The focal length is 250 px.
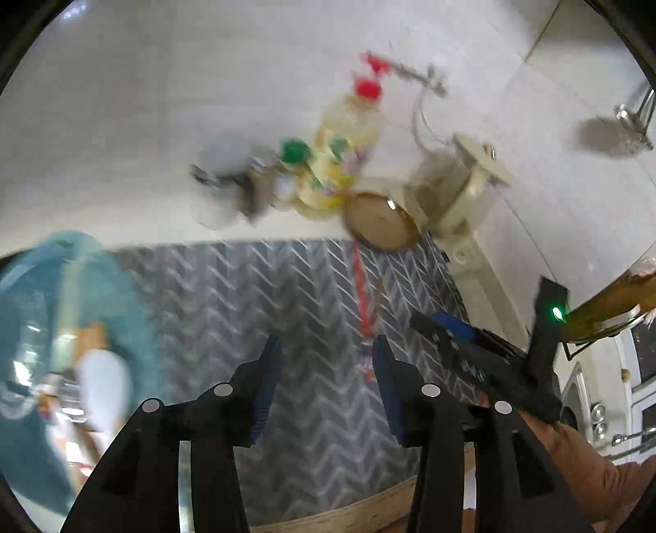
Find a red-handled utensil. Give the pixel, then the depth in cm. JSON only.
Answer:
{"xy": [363, 295], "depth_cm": 36.3}

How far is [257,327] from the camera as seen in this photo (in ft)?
0.952

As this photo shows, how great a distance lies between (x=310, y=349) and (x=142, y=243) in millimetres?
280

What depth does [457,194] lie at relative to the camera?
1.096 feet

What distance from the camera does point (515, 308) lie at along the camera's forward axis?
0.412 meters

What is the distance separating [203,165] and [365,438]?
1.268 ft

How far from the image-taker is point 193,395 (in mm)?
222

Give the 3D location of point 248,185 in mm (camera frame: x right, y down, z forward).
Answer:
(-102, -117, 301)

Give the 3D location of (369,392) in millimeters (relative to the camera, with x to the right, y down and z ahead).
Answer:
(53, 145, 289)

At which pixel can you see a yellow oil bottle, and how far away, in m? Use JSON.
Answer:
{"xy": [349, 140], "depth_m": 0.290}

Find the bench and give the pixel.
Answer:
[361, 509]

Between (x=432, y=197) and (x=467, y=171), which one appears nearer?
(x=467, y=171)

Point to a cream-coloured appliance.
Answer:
(455, 189)

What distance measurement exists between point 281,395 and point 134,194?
384 mm

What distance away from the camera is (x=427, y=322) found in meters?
0.233

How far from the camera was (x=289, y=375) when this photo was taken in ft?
0.890

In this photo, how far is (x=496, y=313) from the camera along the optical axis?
450 mm

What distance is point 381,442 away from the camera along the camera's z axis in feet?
0.840

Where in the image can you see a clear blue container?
[37, 328]

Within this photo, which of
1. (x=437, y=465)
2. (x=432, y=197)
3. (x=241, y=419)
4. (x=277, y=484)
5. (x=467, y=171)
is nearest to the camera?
(x=437, y=465)

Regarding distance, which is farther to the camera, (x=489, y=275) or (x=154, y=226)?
(x=489, y=275)

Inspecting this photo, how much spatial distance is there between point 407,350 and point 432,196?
31.1 cm

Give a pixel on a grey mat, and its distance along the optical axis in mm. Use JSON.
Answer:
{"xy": [254, 295], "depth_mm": 310}
